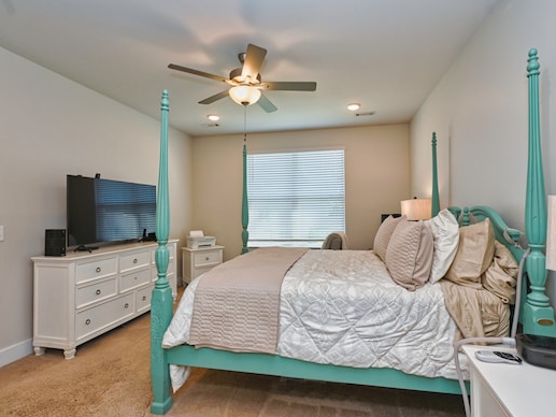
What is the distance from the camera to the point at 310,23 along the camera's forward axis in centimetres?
198

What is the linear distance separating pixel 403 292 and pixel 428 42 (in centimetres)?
193

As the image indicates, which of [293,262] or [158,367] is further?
[293,262]

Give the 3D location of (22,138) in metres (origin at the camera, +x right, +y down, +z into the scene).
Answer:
(-2.17, -0.61, 2.60)

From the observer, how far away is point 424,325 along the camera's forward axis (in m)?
1.47

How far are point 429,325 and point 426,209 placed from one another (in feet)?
6.13

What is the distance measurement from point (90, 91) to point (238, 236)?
9.23ft

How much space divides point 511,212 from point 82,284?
10.8 feet

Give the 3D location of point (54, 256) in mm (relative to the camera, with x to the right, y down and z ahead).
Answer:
(-1913, 409, 2612)

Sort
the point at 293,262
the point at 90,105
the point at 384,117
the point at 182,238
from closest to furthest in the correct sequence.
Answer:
the point at 293,262 < the point at 90,105 < the point at 384,117 < the point at 182,238

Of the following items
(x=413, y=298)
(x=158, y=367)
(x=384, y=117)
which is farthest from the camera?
(x=384, y=117)

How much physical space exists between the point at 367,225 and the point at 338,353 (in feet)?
10.4

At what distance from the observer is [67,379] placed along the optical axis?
221cm

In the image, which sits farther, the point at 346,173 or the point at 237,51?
the point at 346,173

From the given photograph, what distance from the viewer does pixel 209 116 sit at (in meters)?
4.00

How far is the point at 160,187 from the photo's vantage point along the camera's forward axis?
1840 mm

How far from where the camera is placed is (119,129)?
11.8ft

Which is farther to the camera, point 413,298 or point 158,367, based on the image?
point 158,367

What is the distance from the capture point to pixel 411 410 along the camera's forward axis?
173 centimetres

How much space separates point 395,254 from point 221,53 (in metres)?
2.06

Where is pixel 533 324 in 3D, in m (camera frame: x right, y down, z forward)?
(1.14, 0.51, 1.23)

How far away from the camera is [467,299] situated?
144cm

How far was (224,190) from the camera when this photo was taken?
507 cm
